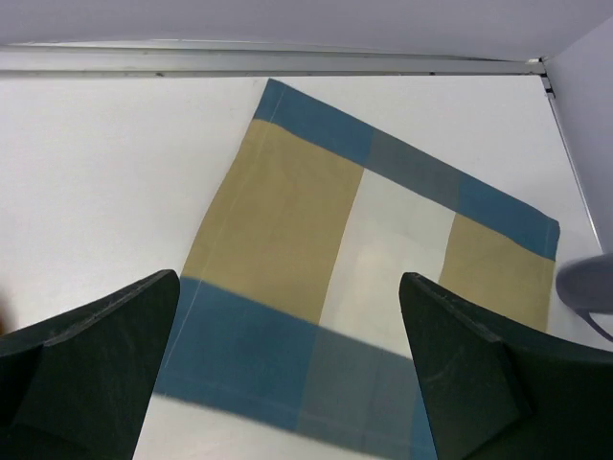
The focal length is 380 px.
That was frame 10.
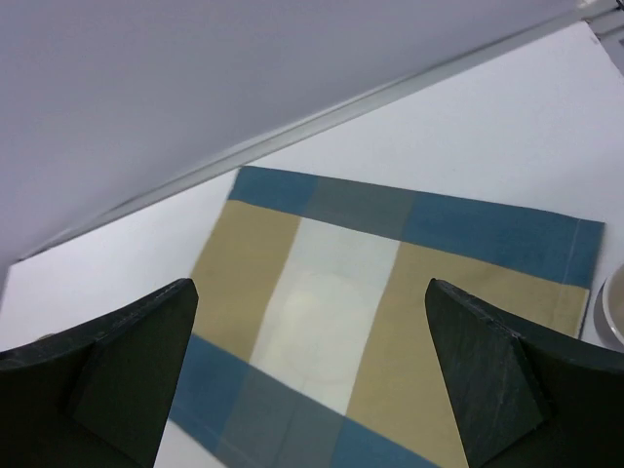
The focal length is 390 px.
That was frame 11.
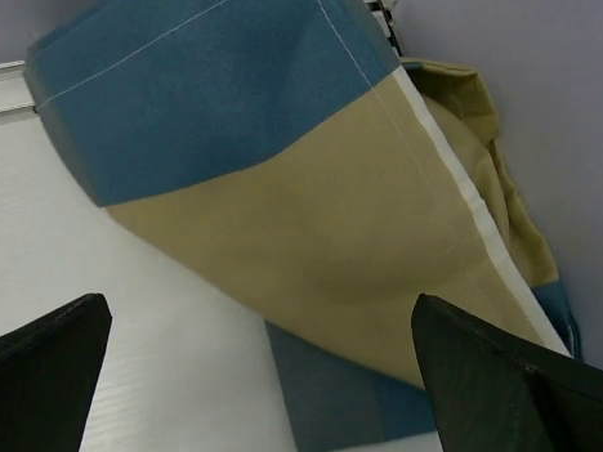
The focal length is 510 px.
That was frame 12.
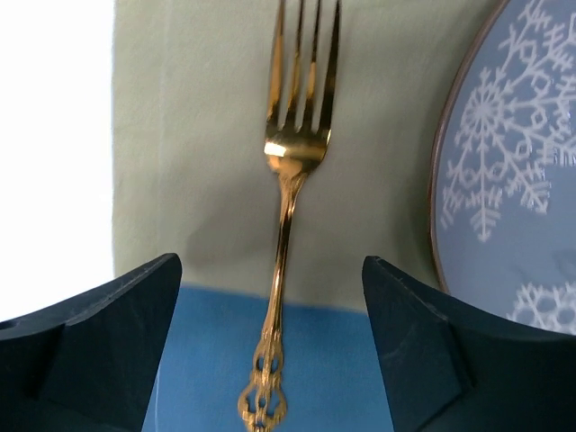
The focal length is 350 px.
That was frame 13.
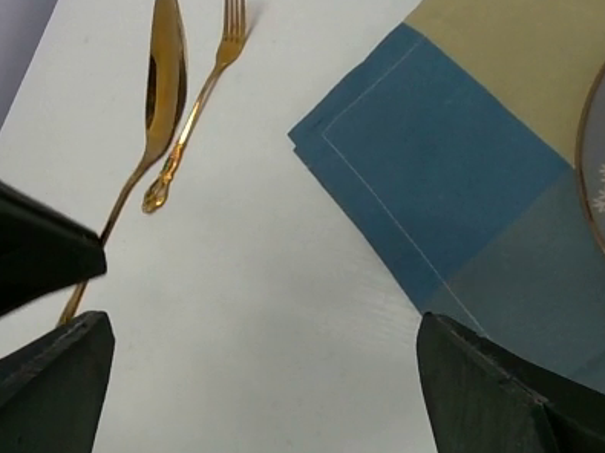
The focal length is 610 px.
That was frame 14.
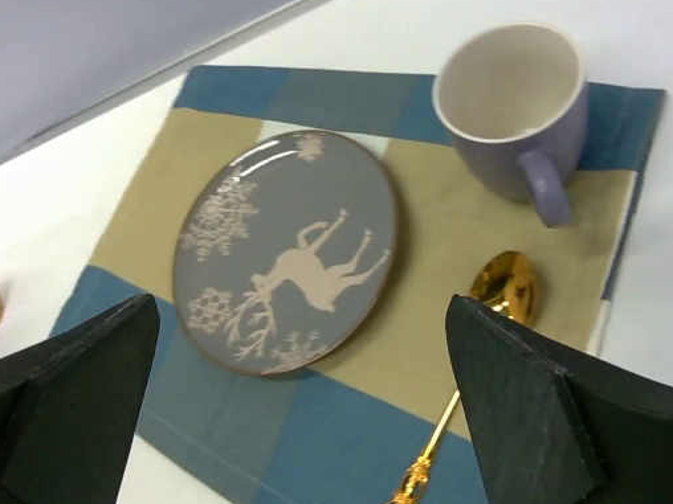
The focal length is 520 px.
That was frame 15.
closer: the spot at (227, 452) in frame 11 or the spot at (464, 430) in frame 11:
spot at (464, 430) in frame 11
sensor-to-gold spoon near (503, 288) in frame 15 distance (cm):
32.9
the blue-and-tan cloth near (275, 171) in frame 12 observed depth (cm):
22.0
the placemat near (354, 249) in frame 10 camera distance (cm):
43.2
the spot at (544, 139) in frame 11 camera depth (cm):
40.6
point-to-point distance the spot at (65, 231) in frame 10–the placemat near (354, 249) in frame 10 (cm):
29.5
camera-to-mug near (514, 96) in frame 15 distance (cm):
33.8
